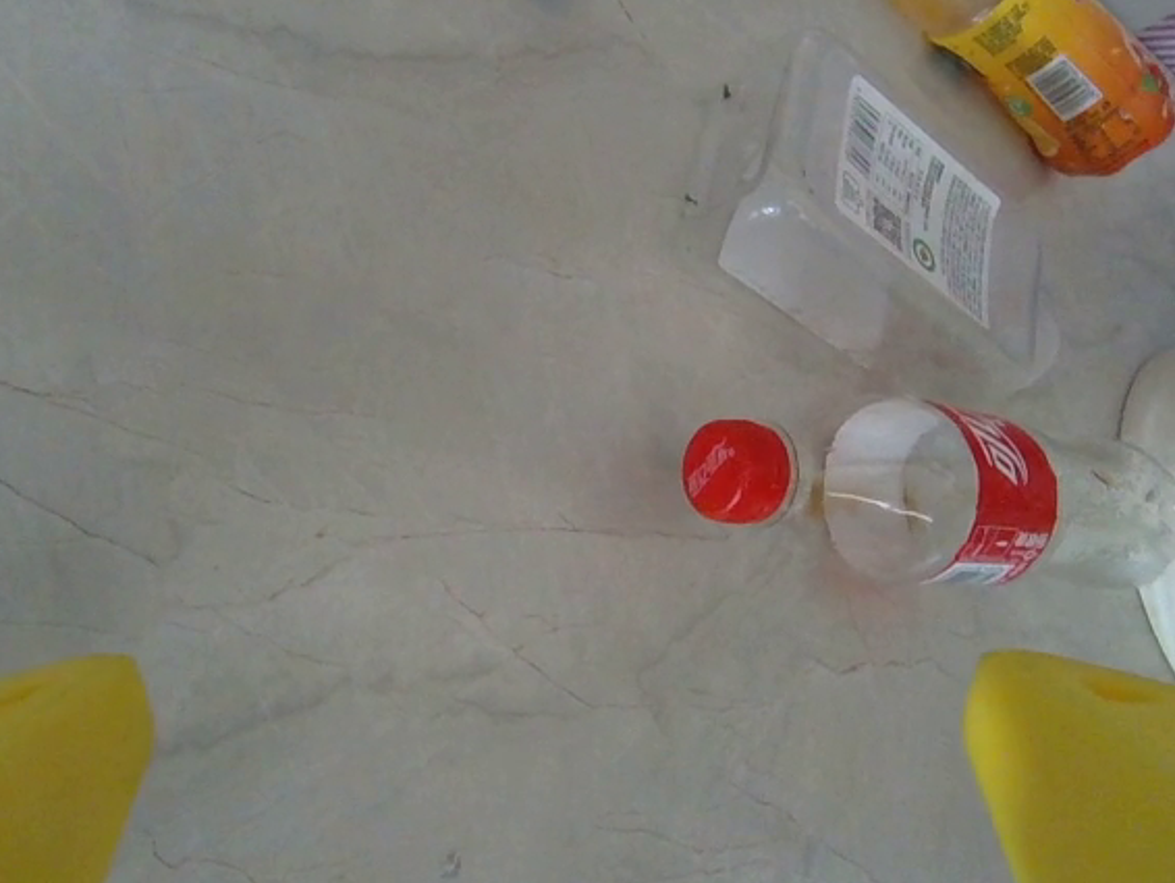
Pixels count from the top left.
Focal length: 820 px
In reality, the red cap at pixel (738,470) is 3 centimetres wide.
As far as I can tell, the yellow-and-orange label at pixel (1074,79) is 39 centimetres from the camera.
The camera sees the red label at pixel (1009,537) at a depth of 26 centimetres.
Relative to the camera, the red cap at pixel (738,470) sits at a depth of 23 centimetres.
The actual distance between the red cap at pixel (738,470) and the yellow-and-orange label at pixel (1074,79) is close to 31 centimetres.
